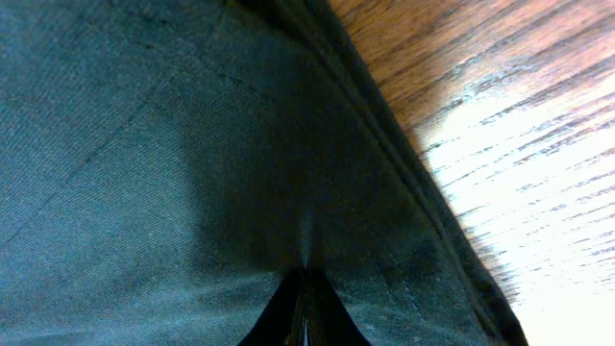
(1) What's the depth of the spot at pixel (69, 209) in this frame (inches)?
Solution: 3.3
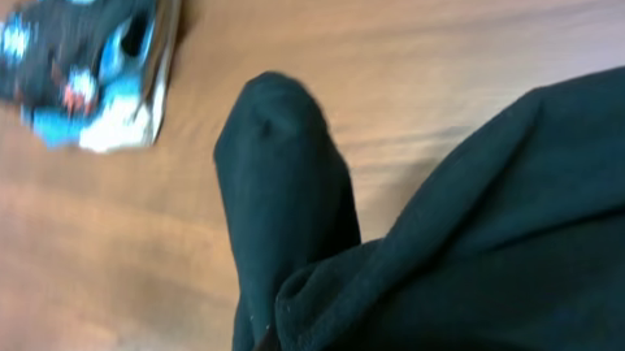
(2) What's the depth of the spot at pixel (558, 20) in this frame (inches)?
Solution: 12.9
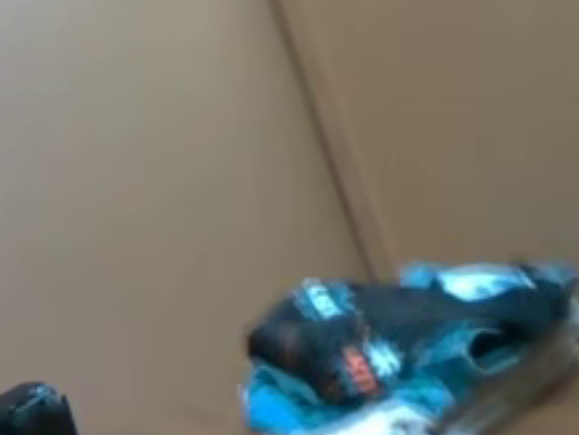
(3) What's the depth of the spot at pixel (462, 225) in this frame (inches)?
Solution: 37.9
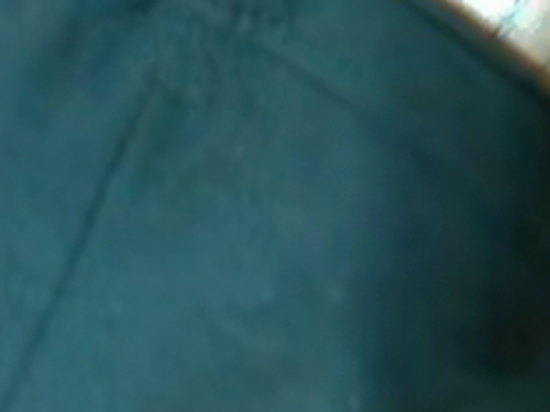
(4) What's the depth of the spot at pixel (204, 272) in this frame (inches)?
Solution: 5.7
